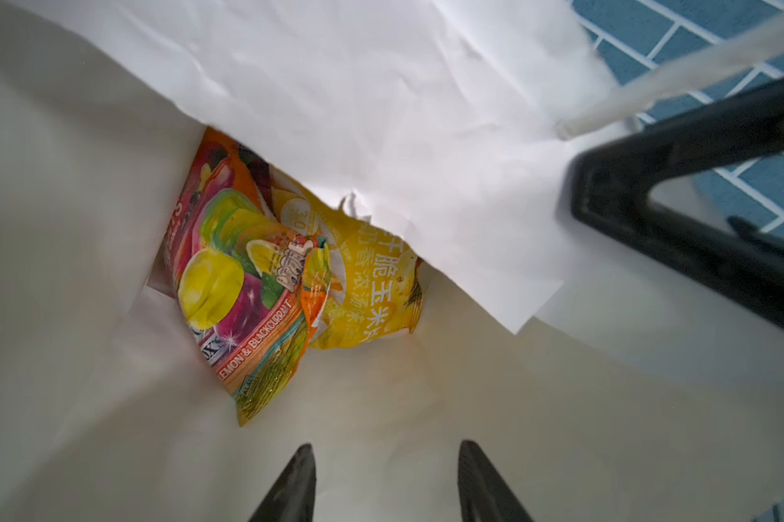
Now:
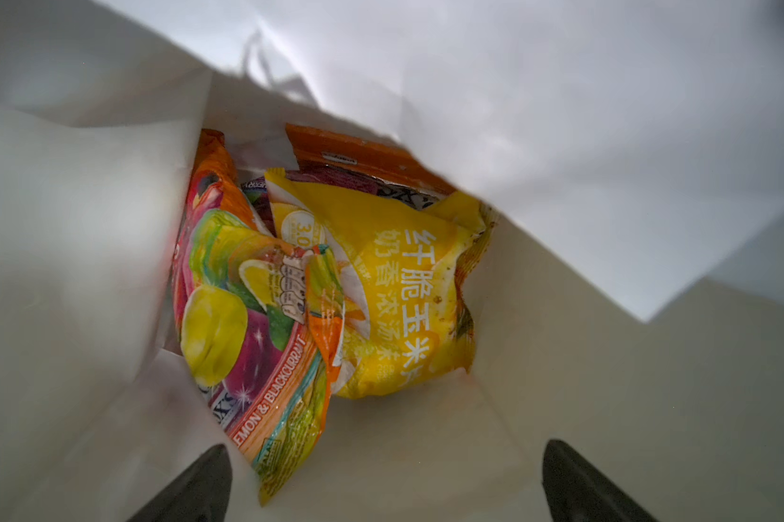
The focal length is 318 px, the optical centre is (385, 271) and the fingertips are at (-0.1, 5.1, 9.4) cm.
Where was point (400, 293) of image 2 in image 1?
[372, 272]
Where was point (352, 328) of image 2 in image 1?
[330, 296]
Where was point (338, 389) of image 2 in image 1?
[311, 342]
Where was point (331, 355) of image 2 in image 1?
[312, 318]
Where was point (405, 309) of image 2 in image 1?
[374, 285]
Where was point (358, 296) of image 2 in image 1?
[340, 272]
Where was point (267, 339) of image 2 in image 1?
[258, 299]
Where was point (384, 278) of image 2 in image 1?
[362, 260]
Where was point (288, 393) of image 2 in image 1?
[269, 342]
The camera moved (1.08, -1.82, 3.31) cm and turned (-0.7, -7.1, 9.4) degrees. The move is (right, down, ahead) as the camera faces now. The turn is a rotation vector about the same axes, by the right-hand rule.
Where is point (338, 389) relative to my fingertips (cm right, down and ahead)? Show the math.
Same point in image 1: (311, 342)
Lens distortion: small
Corrected for the turn = (311, 342) rotated by (0.7, 7.1, -9.4) degrees = (363, 344)
Parallax in y = 344 − 389 = -45 px
Pixels from centre = 344 − 271 = 73 px
Depth = (focal length × move down − pixels from centre × move ahead) ÷ parallax = (318 × (-1.82) − 73 × 3.31) ÷ (-45) = (-578.76 − 241.63) ÷ (-45) = -820.39 ÷ (-45) = 18.2 cm
Right of the camera ≈ -2.7 cm
Down from the camera ≈ 6.3 cm
From the fingertips = (right, down, depth) − fingertips = (-2.7, 6.3, 18.2) − (-0.1, 5.1, 9.4) = (-2.6, 1.2, 8.8) cm
Between the fingers? no
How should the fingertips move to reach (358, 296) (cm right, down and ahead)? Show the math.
Same point in image 1: (340, 272)
Lens distortion: small, but non-square pixels can throw off triangulation
Estimated depth ≈ 16.5 cm
Right of the camera = (x − centre x) × depth ÷ focal length = (358 − 385) × 16.5 ÷ 318 = -1.4 cm
Down from the camera = (y − centre y) × depth ÷ focal length = (296 − 271) × 16.5 ÷ 318 = 1.3 cm
From the fingertips = (right, down, depth) − fingertips = (-1.4, 1.3, 16.5) − (-0.1, 5.1, 9.4) = (-1.3, -3.8, 7.1) cm
Between the fingers? no
